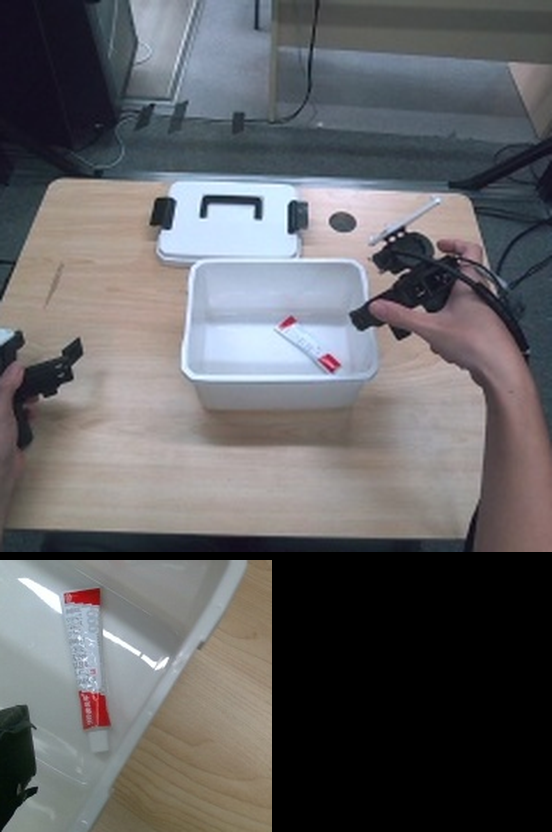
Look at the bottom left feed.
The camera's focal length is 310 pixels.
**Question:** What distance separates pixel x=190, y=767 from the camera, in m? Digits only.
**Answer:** 0.242

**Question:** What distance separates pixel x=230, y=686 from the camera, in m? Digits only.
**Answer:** 0.247

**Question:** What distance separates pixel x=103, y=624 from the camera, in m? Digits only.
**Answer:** 0.255

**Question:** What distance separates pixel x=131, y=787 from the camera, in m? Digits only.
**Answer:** 0.243

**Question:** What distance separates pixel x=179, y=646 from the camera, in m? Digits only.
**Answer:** 0.250

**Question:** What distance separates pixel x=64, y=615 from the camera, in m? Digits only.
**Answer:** 0.258

